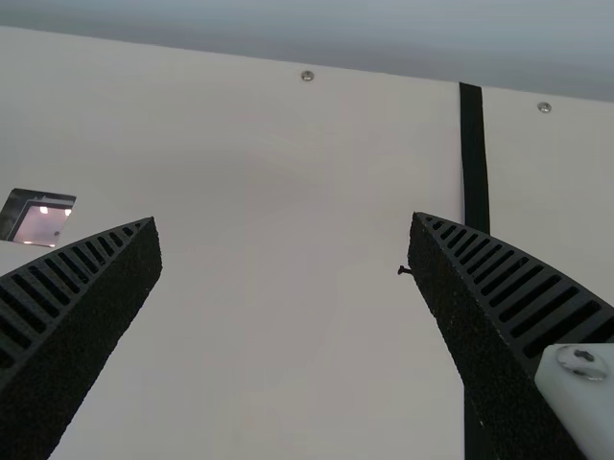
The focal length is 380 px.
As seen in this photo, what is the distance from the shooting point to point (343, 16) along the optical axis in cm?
41.4

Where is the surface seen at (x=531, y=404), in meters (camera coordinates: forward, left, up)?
(0.062, -0.037, -0.029)

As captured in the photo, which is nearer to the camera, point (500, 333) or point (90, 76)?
point (500, 333)

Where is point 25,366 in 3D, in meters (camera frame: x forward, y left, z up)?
(0.064, 0.049, -0.024)

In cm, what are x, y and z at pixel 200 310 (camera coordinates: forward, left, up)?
(30.9, 8.9, -6.6)

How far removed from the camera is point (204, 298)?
31.3cm

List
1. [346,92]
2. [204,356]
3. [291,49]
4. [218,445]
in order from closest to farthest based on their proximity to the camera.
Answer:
1. [218,445]
2. [204,356]
3. [346,92]
4. [291,49]

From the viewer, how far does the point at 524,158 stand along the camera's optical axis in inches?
14.84

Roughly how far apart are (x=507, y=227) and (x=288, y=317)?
21.6cm

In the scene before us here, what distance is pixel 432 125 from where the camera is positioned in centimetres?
39.1

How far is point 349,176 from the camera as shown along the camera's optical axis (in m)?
0.363

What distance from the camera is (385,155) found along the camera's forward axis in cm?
37.4

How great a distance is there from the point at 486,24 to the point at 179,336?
43.8 cm

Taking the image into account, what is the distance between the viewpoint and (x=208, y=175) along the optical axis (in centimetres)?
36.0

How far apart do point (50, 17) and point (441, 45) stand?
474mm

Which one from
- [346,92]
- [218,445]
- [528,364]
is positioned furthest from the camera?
[346,92]

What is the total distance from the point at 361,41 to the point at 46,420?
46.1 centimetres

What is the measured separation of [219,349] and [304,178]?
0.560 feet

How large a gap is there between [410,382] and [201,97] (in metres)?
0.340

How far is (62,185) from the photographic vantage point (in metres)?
0.353

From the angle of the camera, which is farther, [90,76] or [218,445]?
[90,76]

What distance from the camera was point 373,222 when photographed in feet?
1.131

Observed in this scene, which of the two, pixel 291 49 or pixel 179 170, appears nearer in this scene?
pixel 179 170
